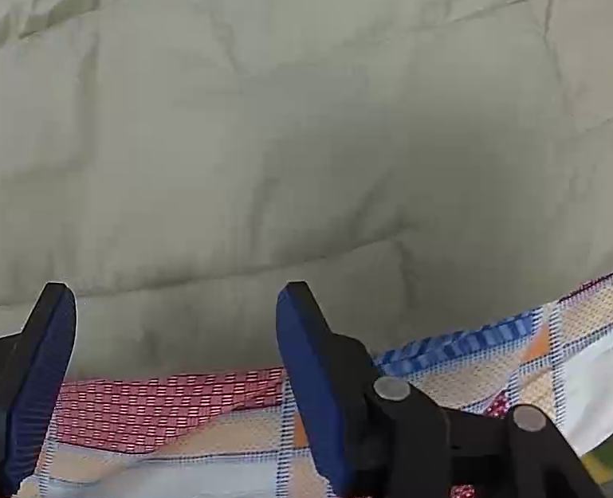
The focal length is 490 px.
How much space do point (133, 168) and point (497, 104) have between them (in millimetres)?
138

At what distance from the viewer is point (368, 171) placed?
16.9 centimetres

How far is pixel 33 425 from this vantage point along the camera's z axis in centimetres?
7.4

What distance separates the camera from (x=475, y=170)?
0.169 metres

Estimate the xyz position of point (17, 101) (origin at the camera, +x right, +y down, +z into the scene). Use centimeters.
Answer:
(-12.2, -6.2, 17.6)

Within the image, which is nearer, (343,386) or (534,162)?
(343,386)

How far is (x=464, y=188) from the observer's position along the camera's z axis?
169 mm

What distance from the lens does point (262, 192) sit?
17.0 cm

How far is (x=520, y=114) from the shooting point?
16.7 centimetres

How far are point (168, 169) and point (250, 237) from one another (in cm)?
3.9

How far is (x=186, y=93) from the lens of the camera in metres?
0.172

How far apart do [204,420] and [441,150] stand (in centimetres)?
16.7

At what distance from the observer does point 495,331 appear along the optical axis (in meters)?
0.219

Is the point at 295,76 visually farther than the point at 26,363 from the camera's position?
Yes

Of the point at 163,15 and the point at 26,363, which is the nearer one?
the point at 26,363

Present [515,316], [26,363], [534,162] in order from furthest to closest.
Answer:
1. [515,316]
2. [534,162]
3. [26,363]

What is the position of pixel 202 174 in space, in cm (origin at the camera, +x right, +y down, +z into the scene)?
(-3.7, -2.6, 17.1)

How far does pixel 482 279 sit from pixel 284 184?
0.270 ft

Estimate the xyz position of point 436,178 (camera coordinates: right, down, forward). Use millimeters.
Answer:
(47, -23, 170)

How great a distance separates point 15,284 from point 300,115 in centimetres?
13.6

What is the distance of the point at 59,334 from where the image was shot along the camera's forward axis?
0.311 feet

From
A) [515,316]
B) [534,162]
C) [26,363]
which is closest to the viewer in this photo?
[26,363]

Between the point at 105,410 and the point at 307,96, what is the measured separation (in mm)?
194
